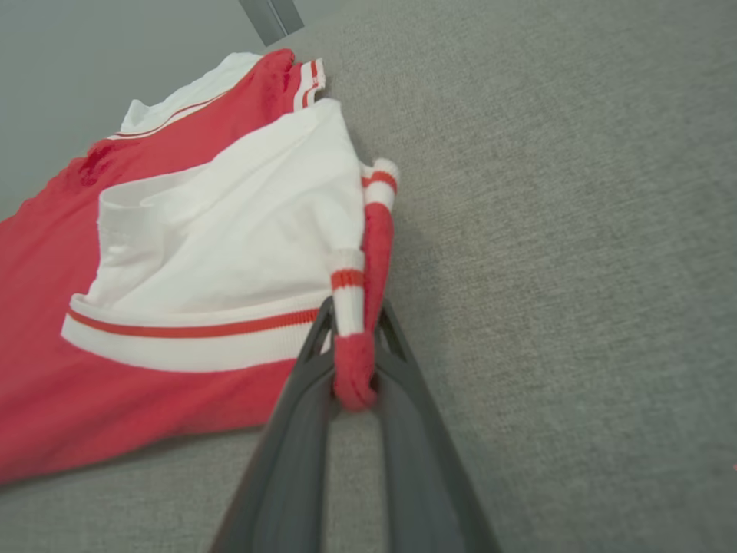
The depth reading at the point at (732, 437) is 0.085 m.
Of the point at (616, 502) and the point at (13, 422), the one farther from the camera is the point at (13, 422).
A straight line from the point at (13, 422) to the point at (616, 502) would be 0.208 m long.
